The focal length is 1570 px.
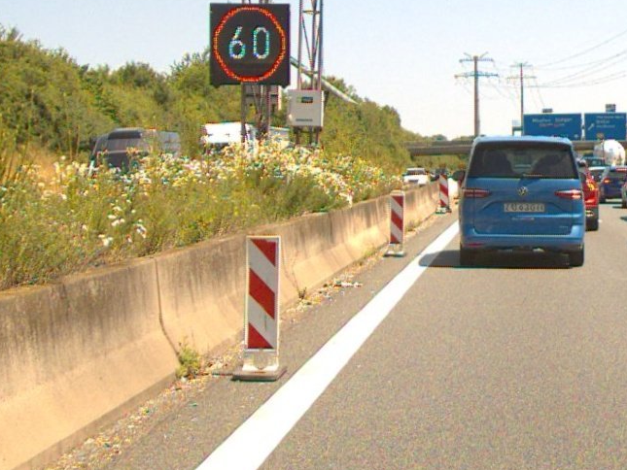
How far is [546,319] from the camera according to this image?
1517 cm

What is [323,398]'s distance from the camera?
10294 mm

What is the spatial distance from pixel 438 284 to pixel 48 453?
12250 mm

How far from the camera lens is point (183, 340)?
454 inches

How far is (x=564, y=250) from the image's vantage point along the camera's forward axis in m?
23.2

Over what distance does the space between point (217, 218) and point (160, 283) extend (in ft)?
12.5

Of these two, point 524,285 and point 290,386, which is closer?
point 290,386

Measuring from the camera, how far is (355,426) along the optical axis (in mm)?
9093

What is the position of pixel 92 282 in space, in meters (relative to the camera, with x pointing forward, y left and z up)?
(9.65, 1.29, -0.26)

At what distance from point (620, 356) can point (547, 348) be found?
0.86m

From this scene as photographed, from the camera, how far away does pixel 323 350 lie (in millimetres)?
12754

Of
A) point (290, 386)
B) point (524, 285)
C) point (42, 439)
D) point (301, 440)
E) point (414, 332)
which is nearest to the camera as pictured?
point (42, 439)

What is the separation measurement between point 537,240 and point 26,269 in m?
14.3

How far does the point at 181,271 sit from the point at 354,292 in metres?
6.37

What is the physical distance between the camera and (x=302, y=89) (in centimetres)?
2725

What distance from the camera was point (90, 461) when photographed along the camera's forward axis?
822 cm

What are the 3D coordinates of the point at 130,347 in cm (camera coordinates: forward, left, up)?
(1032, 115, -68)

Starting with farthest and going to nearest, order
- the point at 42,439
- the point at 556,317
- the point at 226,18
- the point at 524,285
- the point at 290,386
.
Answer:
1. the point at 226,18
2. the point at 524,285
3. the point at 556,317
4. the point at 290,386
5. the point at 42,439

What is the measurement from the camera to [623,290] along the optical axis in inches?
728

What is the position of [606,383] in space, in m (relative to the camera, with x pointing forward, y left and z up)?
(10.75, -2.01, -0.98)

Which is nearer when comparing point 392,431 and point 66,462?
point 66,462

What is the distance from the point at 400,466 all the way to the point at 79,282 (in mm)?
2439

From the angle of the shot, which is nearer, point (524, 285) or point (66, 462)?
point (66, 462)
